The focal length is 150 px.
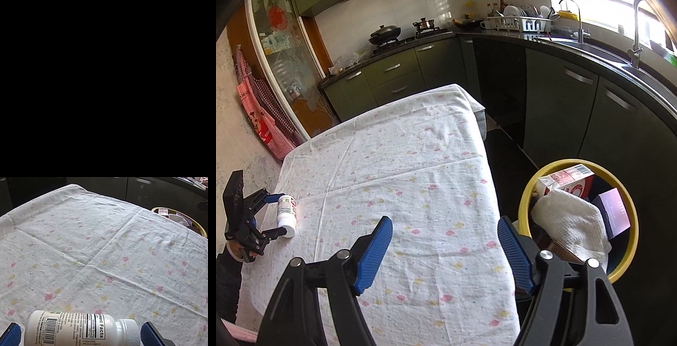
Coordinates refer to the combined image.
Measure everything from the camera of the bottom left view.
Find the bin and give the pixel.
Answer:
(197, 225)

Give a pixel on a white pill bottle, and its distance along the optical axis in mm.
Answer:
(80,340), 85 mm

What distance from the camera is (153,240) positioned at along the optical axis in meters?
0.270

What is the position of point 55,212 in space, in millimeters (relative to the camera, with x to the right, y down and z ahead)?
(-108, -118, 322)

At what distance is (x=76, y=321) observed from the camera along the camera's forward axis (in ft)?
0.311

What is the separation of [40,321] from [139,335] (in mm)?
73

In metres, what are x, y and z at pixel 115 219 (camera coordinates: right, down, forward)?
(0.027, -0.091, 0.312)

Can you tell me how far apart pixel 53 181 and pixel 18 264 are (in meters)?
0.948

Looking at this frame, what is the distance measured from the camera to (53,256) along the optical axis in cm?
20.8

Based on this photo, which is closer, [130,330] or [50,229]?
[130,330]

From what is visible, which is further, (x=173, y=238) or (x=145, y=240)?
(x=173, y=238)

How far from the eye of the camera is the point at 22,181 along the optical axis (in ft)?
3.076

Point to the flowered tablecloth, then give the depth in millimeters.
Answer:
(80, 260), 206 millimeters

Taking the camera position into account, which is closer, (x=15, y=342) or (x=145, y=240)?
(x=15, y=342)

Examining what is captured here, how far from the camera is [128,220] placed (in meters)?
0.318

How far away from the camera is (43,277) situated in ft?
0.578

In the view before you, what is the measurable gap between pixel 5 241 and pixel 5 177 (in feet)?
3.883

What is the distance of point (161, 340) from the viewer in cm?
8.0

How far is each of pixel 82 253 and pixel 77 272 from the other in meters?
0.039

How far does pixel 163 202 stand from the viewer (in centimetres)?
79.8
